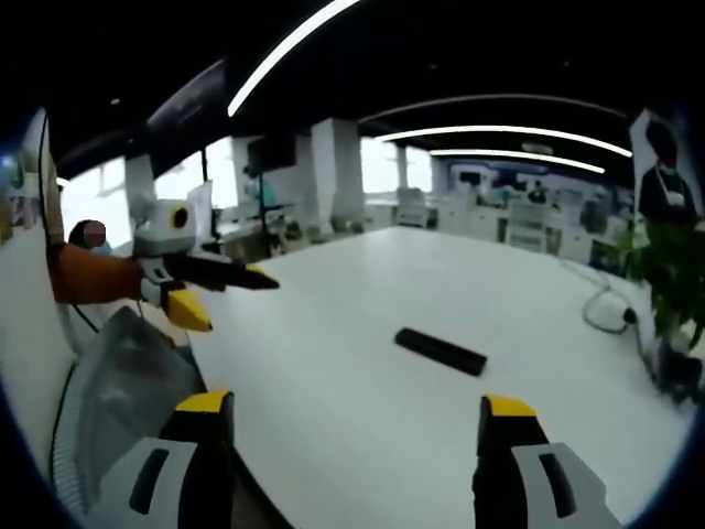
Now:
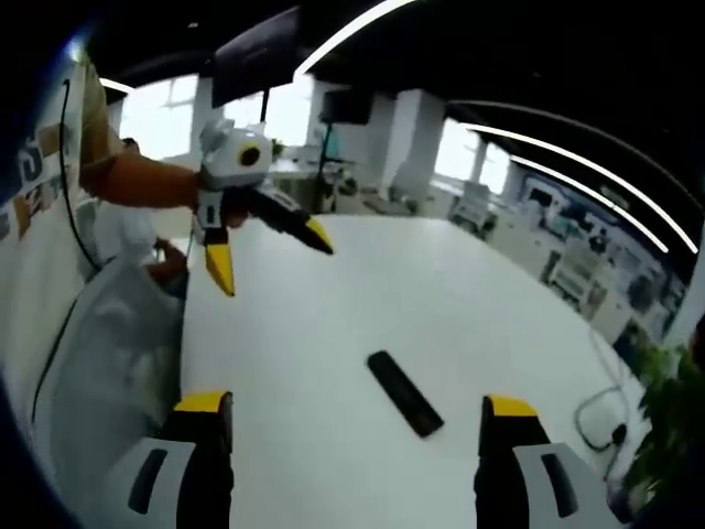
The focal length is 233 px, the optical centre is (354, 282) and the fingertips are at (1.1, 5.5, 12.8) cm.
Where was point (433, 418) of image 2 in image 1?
[477, 358]
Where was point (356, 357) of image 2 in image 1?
[381, 340]
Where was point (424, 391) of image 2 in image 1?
[458, 343]
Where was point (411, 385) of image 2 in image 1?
[444, 343]
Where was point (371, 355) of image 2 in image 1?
[396, 334]
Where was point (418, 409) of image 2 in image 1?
[460, 358]
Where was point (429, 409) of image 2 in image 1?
[470, 354]
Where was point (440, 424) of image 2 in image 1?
[484, 360]
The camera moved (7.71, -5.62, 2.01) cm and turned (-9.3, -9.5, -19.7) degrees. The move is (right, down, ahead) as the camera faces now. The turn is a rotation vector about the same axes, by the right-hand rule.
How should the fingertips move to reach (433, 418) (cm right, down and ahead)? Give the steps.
Same point in image 1: (477, 358)
Lens distortion: noticeable, but triangulation still works here
Without the rotation = (477, 358) rotated by (9.3, 9.5, 19.7) degrees = (493, 368)
Disparity in x = 493 − 433 = 60 px
Pixels from centre = 493 − 354 = 139 px
Depth = (focal length × move right − pixels from centre × move ahead) ÷ disparity = (233 × 7.71 − 139 × 2.01) ÷ 60 = (1796.43 − 279.39) ÷ 60 = 1517.04 ÷ 60 = 25.3 cm
Right of the camera ≈ 10.2 cm
Down from the camera ≈ 17.5 cm
From the fingertips = (right, down, depth) − fingertips = (10.2, 17.5, 25.3) − (1.1, 5.5, 12.8) = (9.1, 12.0, 12.5) cm
Between the fingers? no
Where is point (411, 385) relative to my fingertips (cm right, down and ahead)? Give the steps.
Same point in image 1: (444, 343)
Lens distortion: small
Without the rotation = (444, 343) rotated by (9.3, 9.5, 19.7) degrees = (465, 341)
Disparity in x = 465 − 411 = 54 px
Pixels from centre = 465 − 354 = 111 px
Depth = (focal length × move right − pixels from centre × move ahead) ÷ disparity = (233 × 7.71 − 111 × 2.01) ÷ 54 = (1796.43 − 223.11) ÷ 54 = 1573.32 ÷ 54 = 29.1 cm
Right of the camera ≈ 7.7 cm
Down from the camera ≈ 14.0 cm
From the fingertips = (right, down, depth) − fingertips = (7.7, 14.0, 29.1) − (1.1, 5.5, 12.8) = (6.6, 8.5, 16.3) cm
Between the fingers? no
